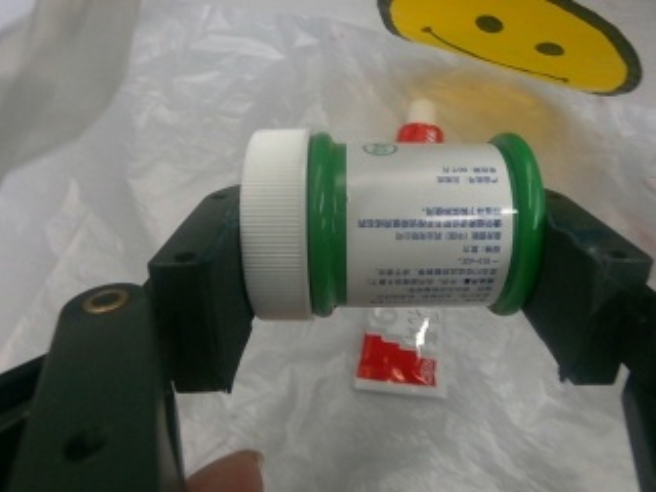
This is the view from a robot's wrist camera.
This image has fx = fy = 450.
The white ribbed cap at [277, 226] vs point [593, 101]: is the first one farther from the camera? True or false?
False
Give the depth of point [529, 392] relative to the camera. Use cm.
Roughly 16.3 centimetres from the viewpoint.
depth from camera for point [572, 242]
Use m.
Around 0.079 metres.
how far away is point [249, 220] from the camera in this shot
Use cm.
Maybe 8.9 centimetres.
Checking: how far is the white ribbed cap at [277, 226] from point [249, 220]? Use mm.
Just about 6 millimetres.
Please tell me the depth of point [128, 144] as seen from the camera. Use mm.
I'd say 209 millimetres.
